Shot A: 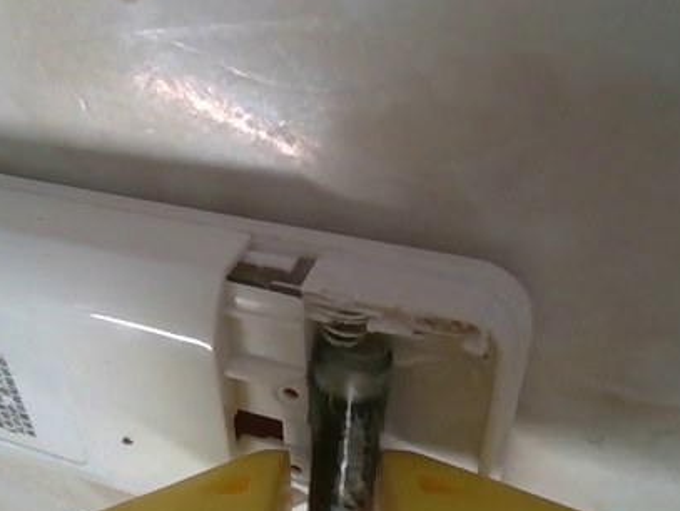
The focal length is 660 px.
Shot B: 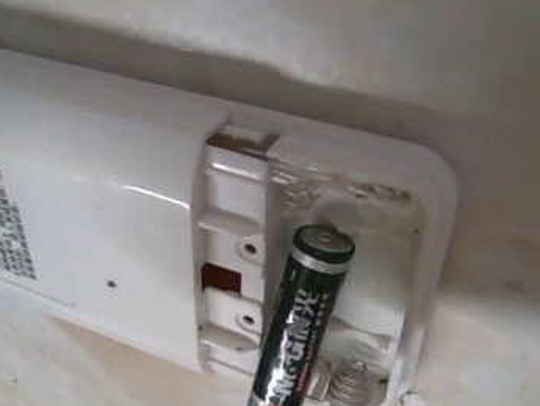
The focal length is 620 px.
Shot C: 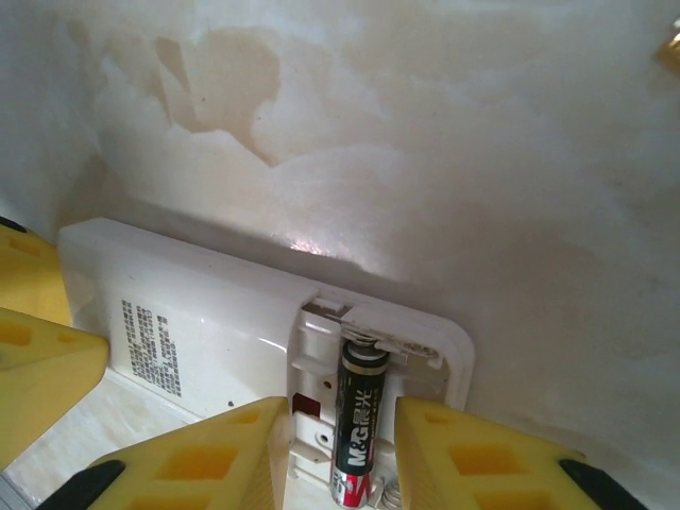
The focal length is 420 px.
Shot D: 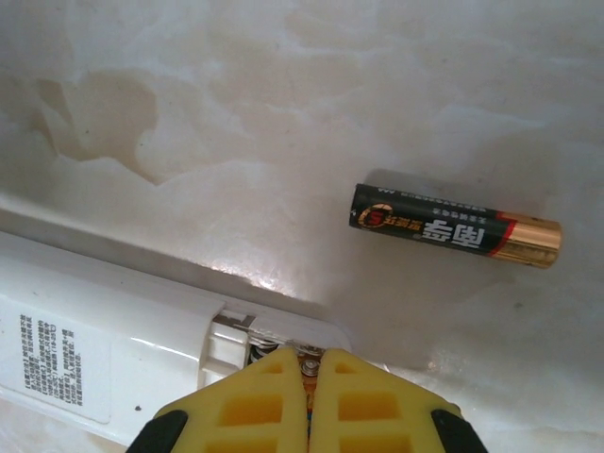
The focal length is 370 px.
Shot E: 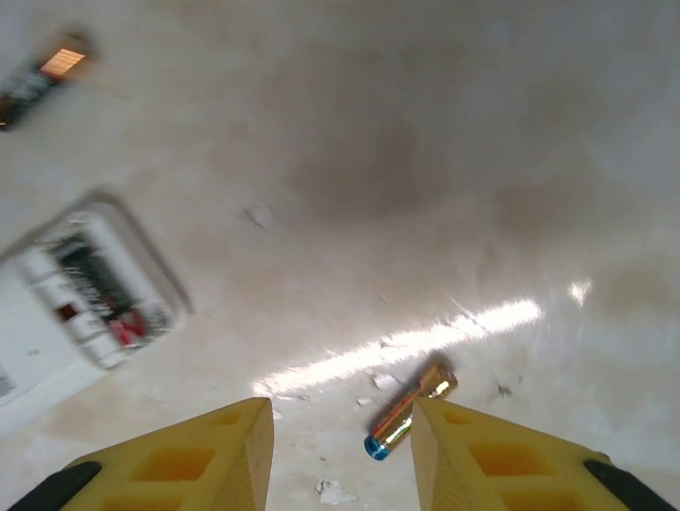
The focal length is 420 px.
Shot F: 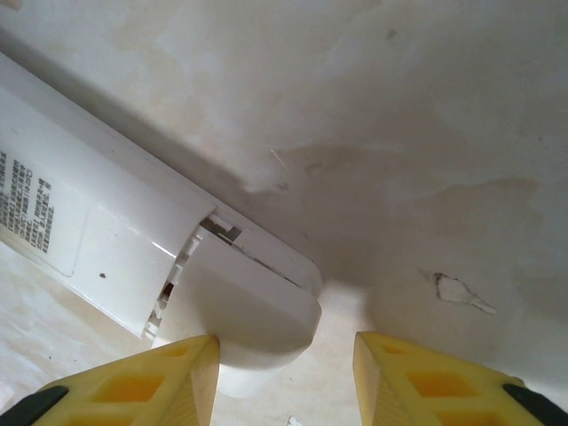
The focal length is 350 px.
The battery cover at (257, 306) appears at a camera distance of 0.086 m.
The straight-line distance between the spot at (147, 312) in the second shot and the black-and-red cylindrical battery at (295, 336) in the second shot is 0.028 m.
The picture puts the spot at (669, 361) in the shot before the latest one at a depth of 0.134 m.
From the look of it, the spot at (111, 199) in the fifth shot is 0.149 m from the camera.
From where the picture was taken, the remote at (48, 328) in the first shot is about 0.089 m away.
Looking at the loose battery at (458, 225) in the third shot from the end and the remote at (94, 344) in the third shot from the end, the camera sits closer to the loose battery.
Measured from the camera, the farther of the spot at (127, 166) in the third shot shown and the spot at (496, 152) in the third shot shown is the spot at (127, 166) in the third shot shown.
